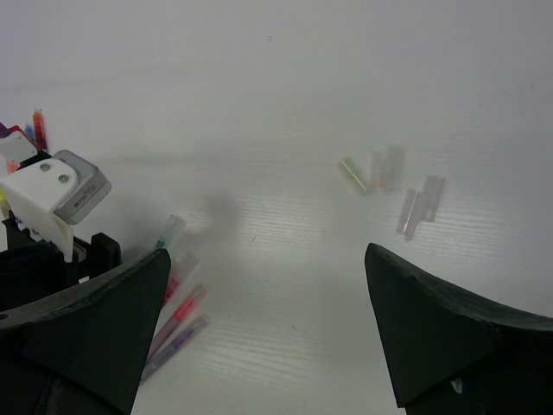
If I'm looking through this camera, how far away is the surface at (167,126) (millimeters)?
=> 386 mm
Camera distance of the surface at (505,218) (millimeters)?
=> 281 mm
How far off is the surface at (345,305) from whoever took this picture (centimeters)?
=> 31 cm
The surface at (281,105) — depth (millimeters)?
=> 351 mm
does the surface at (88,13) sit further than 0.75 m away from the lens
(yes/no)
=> no
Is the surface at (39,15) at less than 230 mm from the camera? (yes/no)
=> no
